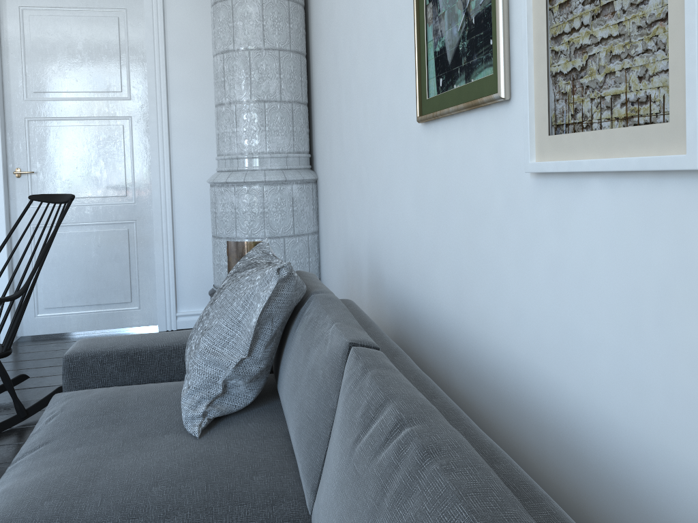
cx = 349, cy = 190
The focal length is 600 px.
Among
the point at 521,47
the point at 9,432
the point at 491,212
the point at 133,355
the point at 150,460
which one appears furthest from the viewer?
the point at 9,432

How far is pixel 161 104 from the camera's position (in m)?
4.10

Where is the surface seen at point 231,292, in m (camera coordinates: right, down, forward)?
(-0.35, 0.30, 1.77)

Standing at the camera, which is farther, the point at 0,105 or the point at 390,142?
the point at 0,105

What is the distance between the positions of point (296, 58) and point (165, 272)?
1.72 m

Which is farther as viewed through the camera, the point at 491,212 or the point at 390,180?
the point at 390,180

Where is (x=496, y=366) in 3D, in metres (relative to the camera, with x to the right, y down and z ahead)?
(0.34, 0.40, 1.37)

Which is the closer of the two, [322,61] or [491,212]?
[491,212]

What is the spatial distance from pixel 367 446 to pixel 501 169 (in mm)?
654

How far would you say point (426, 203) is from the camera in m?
1.80

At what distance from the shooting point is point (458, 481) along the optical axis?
0.71 m

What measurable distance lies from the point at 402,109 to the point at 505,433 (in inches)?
41.7

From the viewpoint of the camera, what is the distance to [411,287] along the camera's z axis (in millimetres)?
1977

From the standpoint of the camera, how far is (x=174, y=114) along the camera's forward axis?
13.6ft

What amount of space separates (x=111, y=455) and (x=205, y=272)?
8.99 feet

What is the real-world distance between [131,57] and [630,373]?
393 cm

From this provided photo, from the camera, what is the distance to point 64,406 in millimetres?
1855

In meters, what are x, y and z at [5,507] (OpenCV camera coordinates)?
(-0.74, 0.68, 1.29)

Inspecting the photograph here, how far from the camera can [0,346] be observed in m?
2.71

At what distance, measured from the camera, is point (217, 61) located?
147 inches

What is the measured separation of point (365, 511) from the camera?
84 centimetres

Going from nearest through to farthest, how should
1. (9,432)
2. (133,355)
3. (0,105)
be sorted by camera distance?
(133,355) → (9,432) → (0,105)

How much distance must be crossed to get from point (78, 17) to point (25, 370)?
2.29 m
